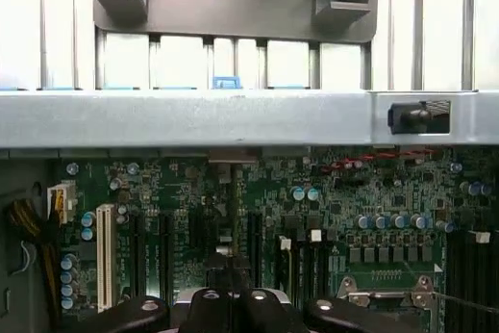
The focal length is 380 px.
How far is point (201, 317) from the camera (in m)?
0.096
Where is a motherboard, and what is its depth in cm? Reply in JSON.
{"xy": [350, 223], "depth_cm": 26.8}
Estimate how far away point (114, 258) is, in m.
0.260
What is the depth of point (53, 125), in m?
0.112
